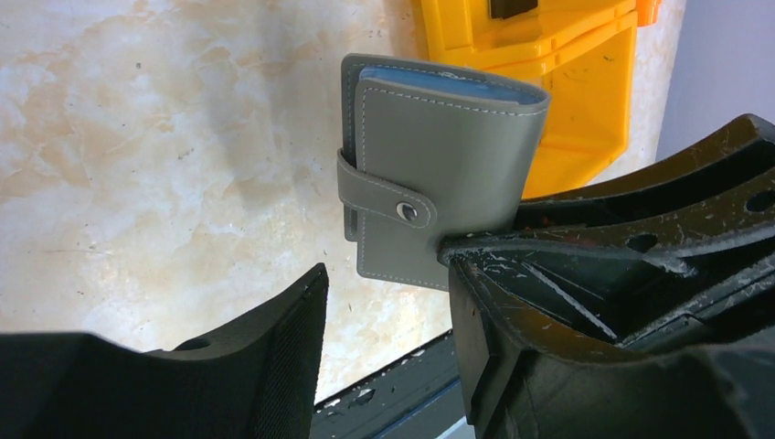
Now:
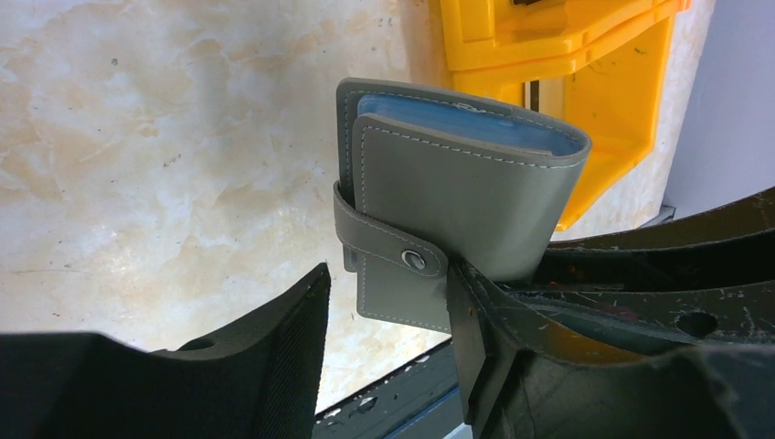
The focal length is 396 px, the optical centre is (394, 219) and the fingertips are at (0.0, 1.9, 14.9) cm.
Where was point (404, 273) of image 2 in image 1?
[399, 227]
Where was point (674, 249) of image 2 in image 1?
[627, 194]
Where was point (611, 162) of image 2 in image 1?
[587, 161]
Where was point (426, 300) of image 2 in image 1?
[420, 255]
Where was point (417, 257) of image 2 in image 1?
[410, 209]
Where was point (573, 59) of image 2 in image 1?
[543, 62]
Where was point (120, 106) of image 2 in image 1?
[141, 104]
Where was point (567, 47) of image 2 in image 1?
[538, 51]
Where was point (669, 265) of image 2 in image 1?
[625, 210]
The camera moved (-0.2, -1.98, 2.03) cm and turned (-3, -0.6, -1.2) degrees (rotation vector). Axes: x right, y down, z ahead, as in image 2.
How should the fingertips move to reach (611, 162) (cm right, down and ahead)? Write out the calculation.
Same point in image 1: (587, 161)
Lens distortion: small
Without the rotation = (587, 161) rotated by (3, 0.6, 1.2) degrees = (595, 143)
Parallax in y = 143 - 162 = -19 px
Pixels from centre = 143 - 219 = -76 px
Depth = (focal length * move down - pixels from centre * move ahead) / parallax = (396 * (-1.98) - (-76) * 2.03) / (-19) = (-784.08 - (-154.28)) / (-19) = -629.8 / (-19) = 33.1 cm
Right of the camera ≈ 18.3 cm
Down from the camera ≈ -4.8 cm
Offset = (right, down, depth) - fingertips = (18.3, -4.8, 33.1) - (0.0, 1.9, 14.9) = (18.3, -6.7, 18.2) cm
If I closed now, would that point be between the fingertips? no
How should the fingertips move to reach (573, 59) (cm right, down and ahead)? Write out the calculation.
Same point in image 1: (543, 62)
Lens distortion: small
Without the rotation = (543, 62) rotated by (3, 0.6, 1.2) degrees = (555, 40)
Parallax in y = 40 - 59 = -19 px
Pixels from centre = 40 - 219 = -179 px
Depth = (focal length * move down - pixels from centre * move ahead) / parallax = (396 * (-1.98) - (-179) * 2.03) / (-19) = (-784.08 - (-363.37)) / (-19) = -420.71 / (-19) = 22.1 cm
Right of the camera ≈ 10.2 cm
Down from the camera ≈ -9.0 cm
Offset = (right, down, depth) - fingertips = (10.2, -9.0, 22.1) - (0.0, 1.9, 14.9) = (10.2, -10.9, 7.2) cm
If I closed now, would that point be between the fingertips? no
